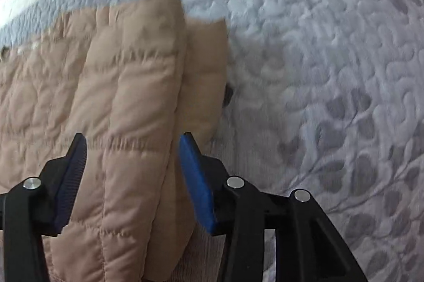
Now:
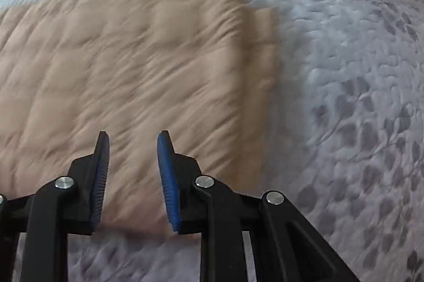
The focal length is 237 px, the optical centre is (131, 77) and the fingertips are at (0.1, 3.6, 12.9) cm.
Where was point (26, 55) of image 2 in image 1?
[12, 96]
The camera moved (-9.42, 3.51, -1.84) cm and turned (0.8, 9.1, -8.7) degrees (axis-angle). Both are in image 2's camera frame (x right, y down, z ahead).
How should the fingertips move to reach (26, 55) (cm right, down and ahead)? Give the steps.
Match in image 1: (12, 96)
Lens distortion: too large to triangulate
Depth by eye ≈ 27.6 cm
Right of the camera ≈ -13.3 cm
Down from the camera ≈ -2.8 cm
Offset = (right, down, depth) - fingertips = (-13.3, -2.8, 27.6) - (0.1, 3.6, 12.9) = (-13.4, -6.4, 14.7) cm
If I closed now, would that point be between the fingertips? no
